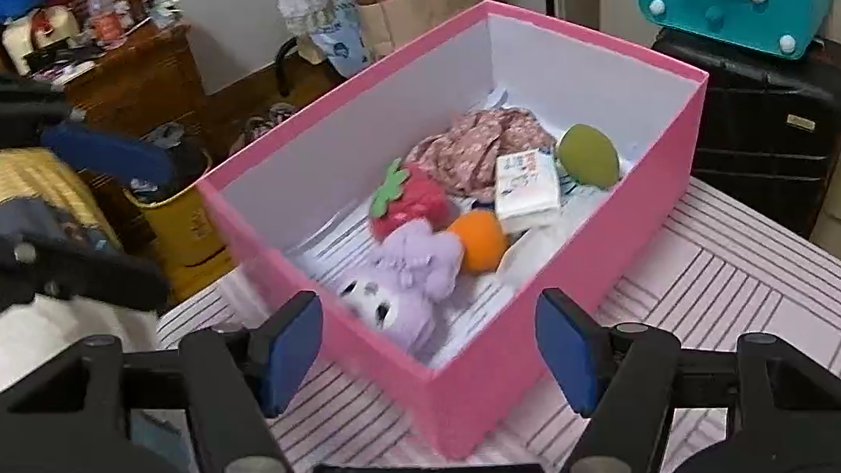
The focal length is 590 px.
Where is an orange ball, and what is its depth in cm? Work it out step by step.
Pixel: (481, 240)
Edge pixels: (468, 212), (492, 271)
Size in the image = √((492 − 468)² + (271 − 212)²) = 64 px
Real size ≈ 4.3 cm
Depth = focal length × real size ÷ size in the image = 590 × 4.3 ÷ 64 = 39.6 cm
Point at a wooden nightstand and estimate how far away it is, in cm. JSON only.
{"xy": [134, 74], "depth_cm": 120.6}
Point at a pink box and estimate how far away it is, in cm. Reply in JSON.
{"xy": [659, 168], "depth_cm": 34.7}
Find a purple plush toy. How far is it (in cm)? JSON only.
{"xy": [409, 274], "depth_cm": 36.4}
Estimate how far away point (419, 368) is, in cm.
23.4
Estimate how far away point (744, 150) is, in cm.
85.2
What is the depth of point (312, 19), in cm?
121.8
